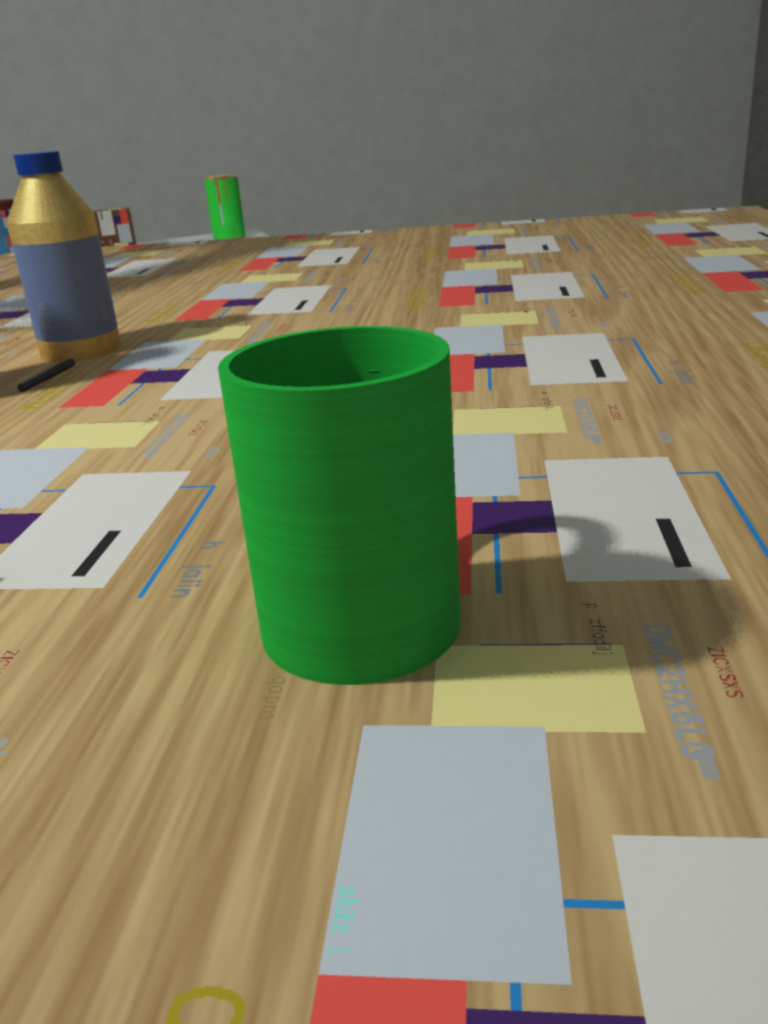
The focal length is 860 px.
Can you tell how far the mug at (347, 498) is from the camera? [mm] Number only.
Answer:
229
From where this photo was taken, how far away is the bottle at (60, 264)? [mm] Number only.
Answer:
600
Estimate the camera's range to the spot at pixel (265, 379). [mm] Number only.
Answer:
268
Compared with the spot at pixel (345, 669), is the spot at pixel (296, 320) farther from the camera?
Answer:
Yes.
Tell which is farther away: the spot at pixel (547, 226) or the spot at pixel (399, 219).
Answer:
spot at pixel (399, 219)
